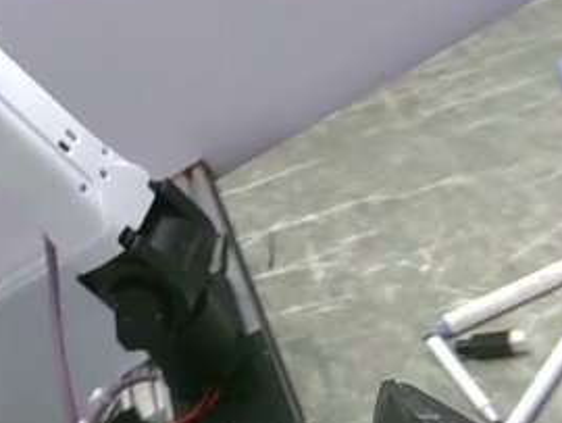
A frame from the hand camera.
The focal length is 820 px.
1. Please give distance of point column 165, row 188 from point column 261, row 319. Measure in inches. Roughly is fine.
6 in
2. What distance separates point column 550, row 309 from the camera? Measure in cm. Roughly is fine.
52 cm
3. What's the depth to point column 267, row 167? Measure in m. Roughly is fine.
0.79 m
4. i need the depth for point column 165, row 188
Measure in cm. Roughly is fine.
52 cm
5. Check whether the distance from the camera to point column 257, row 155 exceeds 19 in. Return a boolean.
True
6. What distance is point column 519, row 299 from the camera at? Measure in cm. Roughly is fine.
53 cm
